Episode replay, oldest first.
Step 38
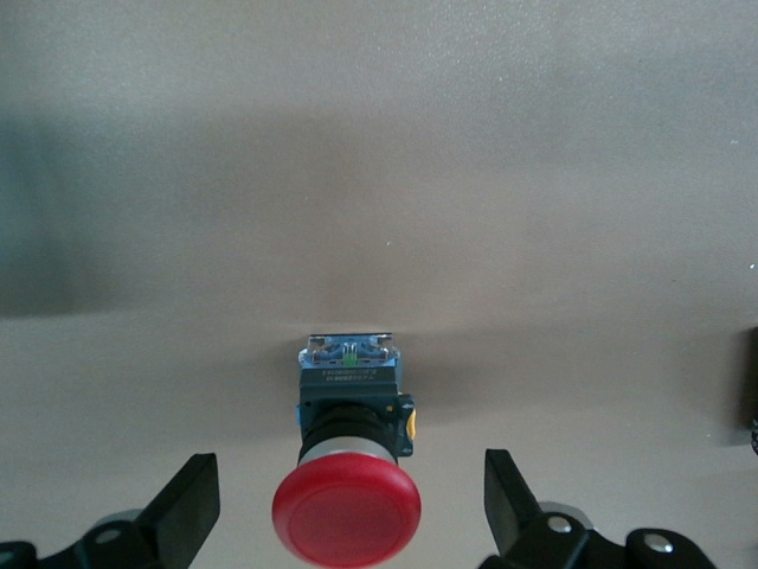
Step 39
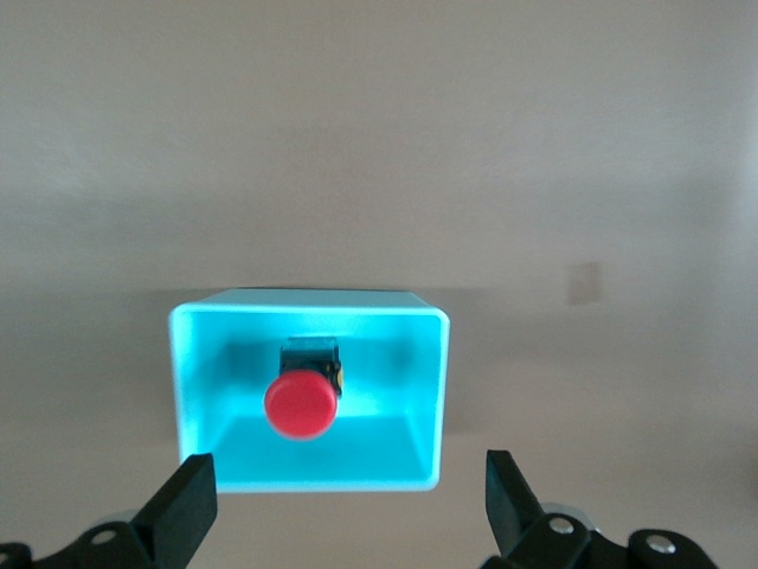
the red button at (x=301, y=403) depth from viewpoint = 24.7 cm
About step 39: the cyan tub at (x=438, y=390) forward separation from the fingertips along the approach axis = 9.7 cm
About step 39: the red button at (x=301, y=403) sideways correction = 3.4 cm left
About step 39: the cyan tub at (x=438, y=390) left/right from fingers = 4.2 cm right
